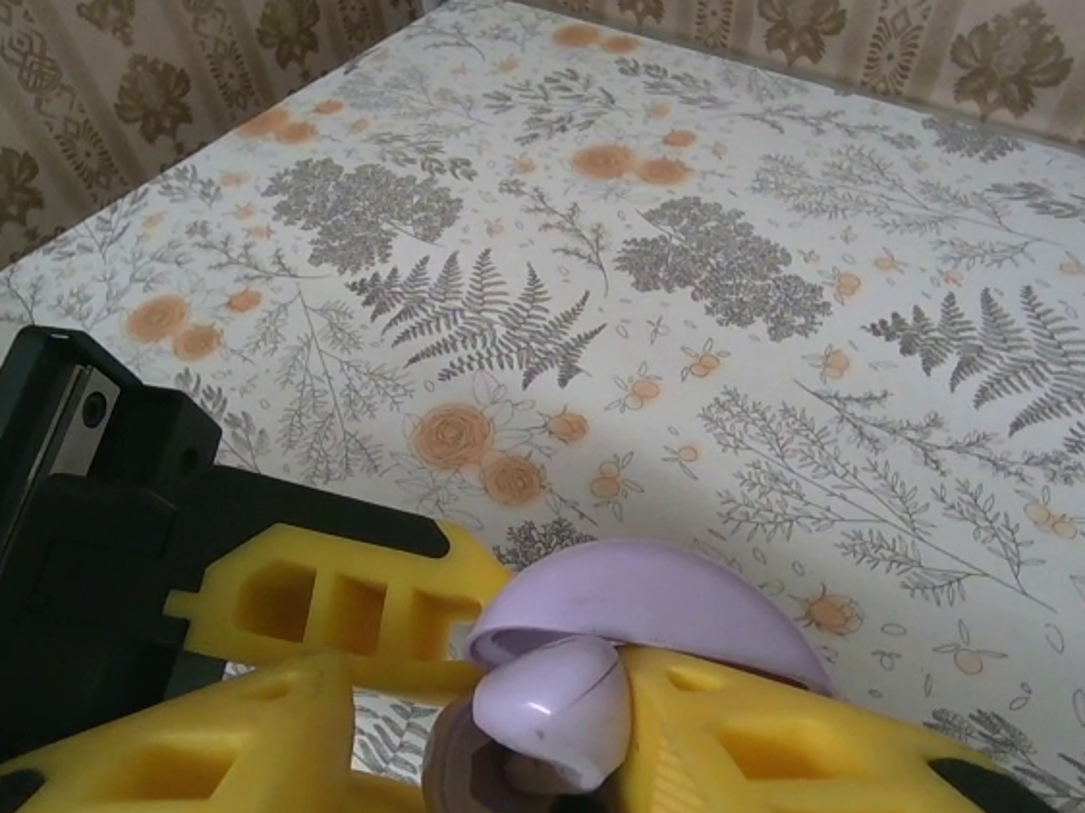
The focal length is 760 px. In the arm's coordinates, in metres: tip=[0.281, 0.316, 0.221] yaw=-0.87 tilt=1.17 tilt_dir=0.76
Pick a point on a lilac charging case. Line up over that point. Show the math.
Lilac charging case: at (661, 599)
Where the gripper would land: (482, 682)
Error right in the picture ≈ 0.023 m
Error up in the picture ≈ 0.007 m
Picture right, in the arm's axes = (cos(yaw), sin(yaw)) = (cos(-0.87), sin(-0.87)) = (0.645, -0.764)
Picture up, in the arm's axes = (-sin(yaw), cos(yaw)) = (0.764, 0.645)
Move = error right × picture right + error up × picture up = 0.023 × (0.645, -0.764) + 0.007 × (0.764, 0.645) = (0.020, -0.013) m
Goal = tip + move = (0.281, 0.316) + (0.020, -0.013) = (0.301, 0.303) m
Distance to move = √(0.020² + (-0.013)²) = 0.024 m
Lined up already (within 0.02 m)? 0.024 ≥ 0.02, so no
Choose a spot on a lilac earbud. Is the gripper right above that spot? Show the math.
Lilac earbud: at (556, 701)
Where the gripper would land: (482, 682)
Error right in the picture ≈ 0.009 m
Error up in the picture ≈ -0.006 m
Picture right, in the arm's axes = (cos(yaw), sin(yaw)) = (cos(-0.87), sin(-0.87)) = (0.645, -0.764)
Picture up, in the arm's axes = (-sin(yaw), cos(yaw)) = (0.764, 0.645)
Move = error right × picture right + error up × picture up = 0.009 × (0.645, -0.764) + (-0.006) × (0.764, 0.645) = (0.001, -0.011) m
Goal = tip + move = (0.281, 0.316) + (0.001, -0.011) = (0.282, 0.305) m
Distance to move = √(0.001² + (-0.011)²) = 0.011 m
Lined up (within 0.02 m)? 0.011 < 0.02, so yes
